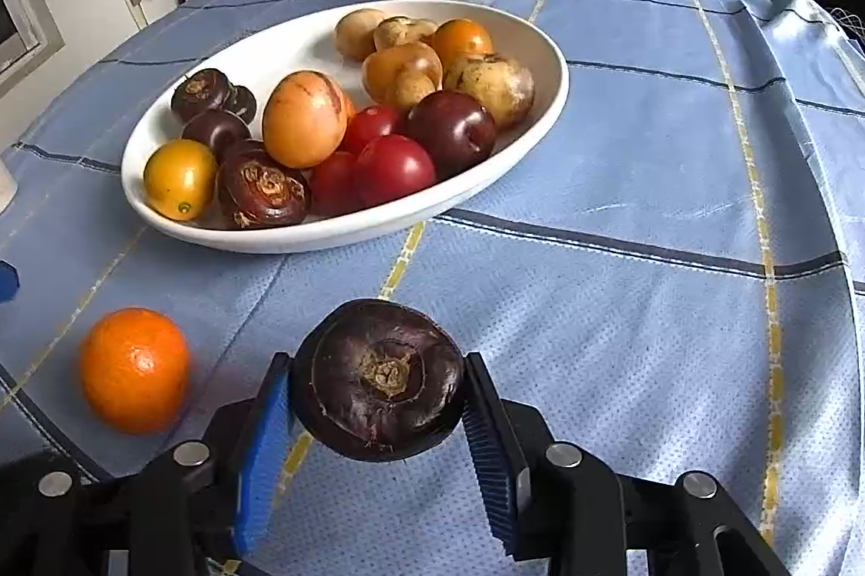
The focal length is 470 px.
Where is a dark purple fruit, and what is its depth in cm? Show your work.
Pixel: (378, 372)
Opposite edges: (291, 380), (461, 380)
Size in pixels = 461 − 291 = 170 px
Actual size ≈ 4.1 cm
Depth = focal length × actual size ÷ size in pixels = 470 × 4.1 ÷ 170 = 11.3 cm
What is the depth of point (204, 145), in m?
0.209
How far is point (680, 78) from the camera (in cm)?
26.0
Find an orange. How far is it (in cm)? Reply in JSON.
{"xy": [136, 354], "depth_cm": 14.3}
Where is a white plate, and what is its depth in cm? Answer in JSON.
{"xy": [302, 43], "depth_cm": 34.2}
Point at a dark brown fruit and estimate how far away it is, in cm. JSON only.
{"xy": [208, 88], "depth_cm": 25.3}
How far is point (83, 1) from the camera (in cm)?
111.4
